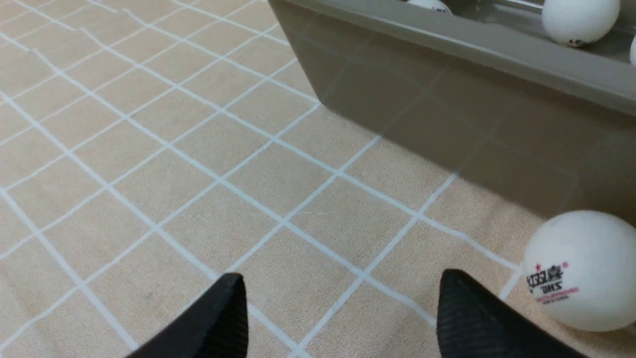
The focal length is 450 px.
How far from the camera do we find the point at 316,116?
0.27 metres

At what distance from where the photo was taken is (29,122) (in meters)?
0.29

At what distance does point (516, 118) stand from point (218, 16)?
28.9 centimetres

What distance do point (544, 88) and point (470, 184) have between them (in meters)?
0.09

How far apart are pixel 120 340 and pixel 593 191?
184mm

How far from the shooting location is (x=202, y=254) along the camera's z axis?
20.3 cm

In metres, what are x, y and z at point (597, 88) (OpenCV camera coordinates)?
(0.067, -0.024, 0.112)

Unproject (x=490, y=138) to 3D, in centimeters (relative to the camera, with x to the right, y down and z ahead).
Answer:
(6.3, -1.9, 17.6)

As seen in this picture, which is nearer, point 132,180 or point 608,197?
point 608,197

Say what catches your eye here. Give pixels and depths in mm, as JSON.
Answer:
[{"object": "ball", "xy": [579, 268], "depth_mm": 140}]

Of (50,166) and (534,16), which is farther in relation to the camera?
(534,16)

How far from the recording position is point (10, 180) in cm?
25.3

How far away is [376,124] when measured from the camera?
238 millimetres

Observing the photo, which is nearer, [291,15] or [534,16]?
[291,15]

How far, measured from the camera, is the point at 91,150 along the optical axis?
10.41 inches

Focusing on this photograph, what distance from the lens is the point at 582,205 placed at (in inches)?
6.60

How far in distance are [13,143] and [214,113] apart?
12.5cm

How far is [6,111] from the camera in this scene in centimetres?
30.4
